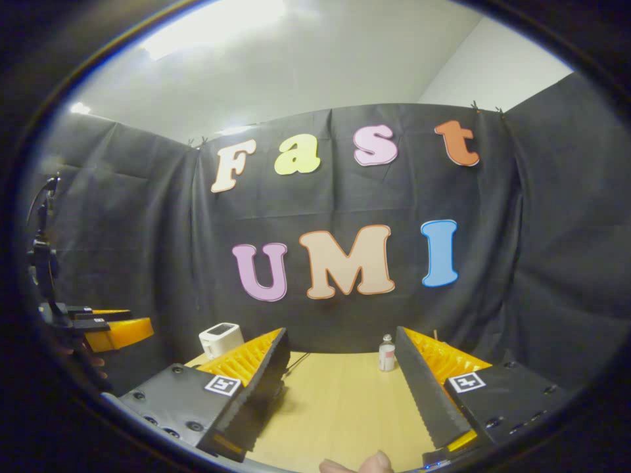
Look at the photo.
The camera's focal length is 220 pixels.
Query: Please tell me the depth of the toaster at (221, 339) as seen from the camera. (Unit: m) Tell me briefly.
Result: 0.765 m or so.
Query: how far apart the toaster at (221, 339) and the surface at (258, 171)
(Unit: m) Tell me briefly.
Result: Around 0.904 m.
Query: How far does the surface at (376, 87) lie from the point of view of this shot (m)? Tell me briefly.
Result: Approximately 1.810 m.
